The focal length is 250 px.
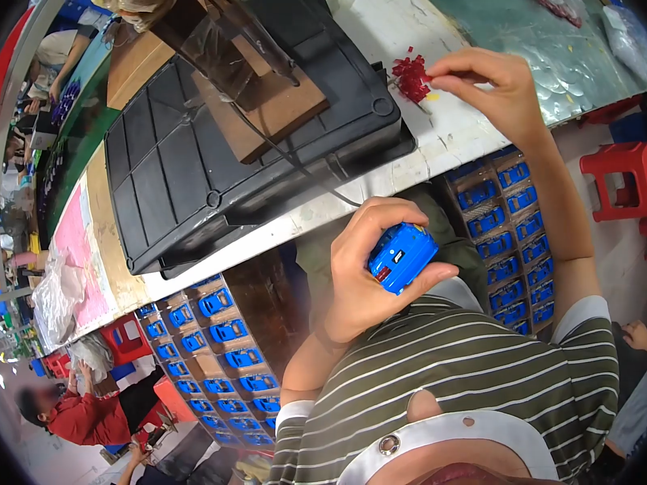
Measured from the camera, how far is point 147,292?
0.41 m

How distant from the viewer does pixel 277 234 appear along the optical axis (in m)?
0.33

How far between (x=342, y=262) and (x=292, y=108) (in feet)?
0.47

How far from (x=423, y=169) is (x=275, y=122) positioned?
18.5cm

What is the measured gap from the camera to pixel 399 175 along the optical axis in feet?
0.94

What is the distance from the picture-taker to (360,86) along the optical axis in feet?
0.66

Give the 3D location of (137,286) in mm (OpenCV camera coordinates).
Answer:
(-402, 98, 421)

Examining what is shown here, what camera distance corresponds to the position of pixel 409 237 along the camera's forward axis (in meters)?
0.16

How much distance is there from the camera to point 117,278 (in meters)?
0.44

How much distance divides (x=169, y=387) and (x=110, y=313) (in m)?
0.76

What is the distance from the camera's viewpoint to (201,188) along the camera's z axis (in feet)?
0.80

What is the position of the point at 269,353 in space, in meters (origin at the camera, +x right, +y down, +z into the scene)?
(-0.131, 0.269, 0.550)

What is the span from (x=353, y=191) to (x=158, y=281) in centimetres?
40.1

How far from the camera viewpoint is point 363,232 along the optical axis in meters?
0.17

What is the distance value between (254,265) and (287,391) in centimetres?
38.4

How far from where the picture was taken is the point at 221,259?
0.36 metres

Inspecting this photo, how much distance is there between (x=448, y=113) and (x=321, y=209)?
0.693 feet

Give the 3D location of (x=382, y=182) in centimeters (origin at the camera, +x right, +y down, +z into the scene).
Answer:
(7.2, -7.2, 29.2)
